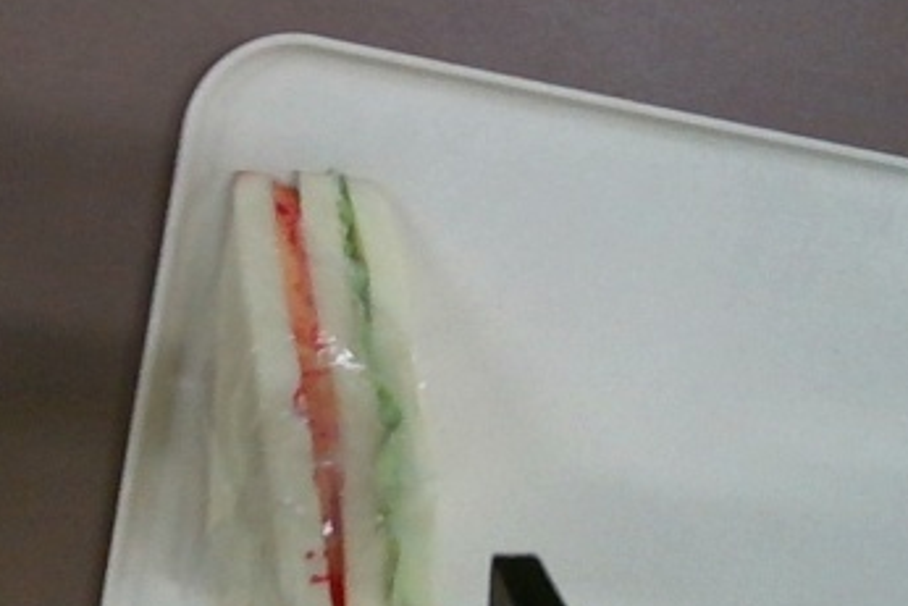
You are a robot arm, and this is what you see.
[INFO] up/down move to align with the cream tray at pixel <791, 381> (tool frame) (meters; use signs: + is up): -0.027
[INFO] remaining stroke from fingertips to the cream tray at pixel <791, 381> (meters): 0.179
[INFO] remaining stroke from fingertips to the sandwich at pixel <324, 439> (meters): 0.134
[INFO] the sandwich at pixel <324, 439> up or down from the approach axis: down
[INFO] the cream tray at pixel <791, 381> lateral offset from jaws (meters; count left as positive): -0.172
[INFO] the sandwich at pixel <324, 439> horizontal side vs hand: right
